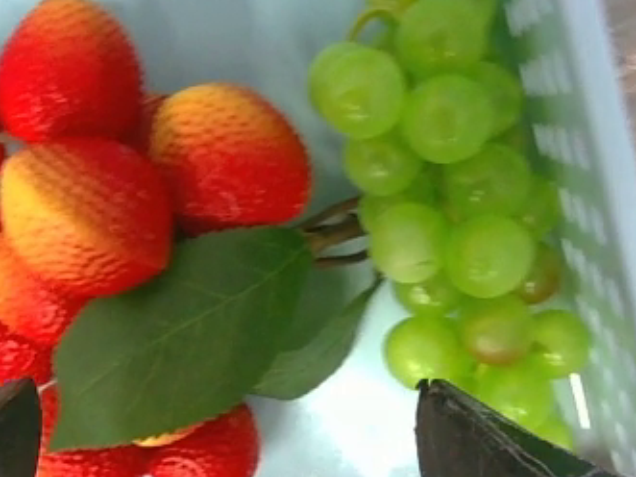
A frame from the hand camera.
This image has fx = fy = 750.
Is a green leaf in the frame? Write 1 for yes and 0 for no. 1
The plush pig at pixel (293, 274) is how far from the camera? The camera can't see the plush pig from here.
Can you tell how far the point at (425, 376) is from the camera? Somewhere near 18.3 cm.
